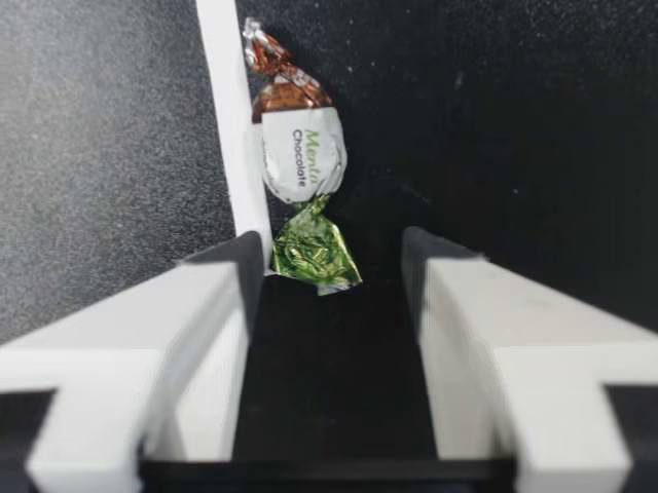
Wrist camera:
**Question:** At what distance from the camera does the surface at (392,405) appear? Roughly is fine. Write numbers in words.
**Answer:** One hundred seventy millimetres

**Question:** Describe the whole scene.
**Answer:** A candy in a brown, white and green wrapper rests on a dark surface beside a white strip. Two white gripper fingers with dark tips reach in from the bottom. The surface to the left of the strip looks grey and speckled, while the right side is darker.

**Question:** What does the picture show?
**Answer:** A wrapped candy lies on a dark surface in front of two white gripper fingers.

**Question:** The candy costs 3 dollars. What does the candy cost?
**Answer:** The candy costs 3 dollars.

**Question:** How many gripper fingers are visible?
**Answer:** Two fingers.

**Question:** From the camera, how far is the surface at (311,47)? Roughly is fine. Write numbers in words.
**Answer:** One hundred fifty-one millimetres

